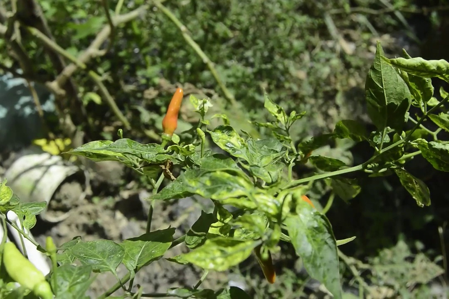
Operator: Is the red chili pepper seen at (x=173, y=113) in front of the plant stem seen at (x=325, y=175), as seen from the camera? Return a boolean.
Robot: false
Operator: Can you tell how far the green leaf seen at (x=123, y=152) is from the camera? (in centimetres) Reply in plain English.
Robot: The green leaf seen at (x=123, y=152) lies at roughly 35.4 cm from the camera.
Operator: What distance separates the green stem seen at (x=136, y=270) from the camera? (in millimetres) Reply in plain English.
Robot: The green stem seen at (x=136, y=270) is at a depth of 350 mm.
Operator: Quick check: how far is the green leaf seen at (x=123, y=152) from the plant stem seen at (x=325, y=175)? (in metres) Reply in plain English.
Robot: Going straight from the green leaf seen at (x=123, y=152) to the plant stem seen at (x=325, y=175) covers 0.132 m.
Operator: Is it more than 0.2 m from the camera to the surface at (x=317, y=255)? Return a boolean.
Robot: true
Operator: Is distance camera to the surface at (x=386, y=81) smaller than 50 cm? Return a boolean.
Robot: true
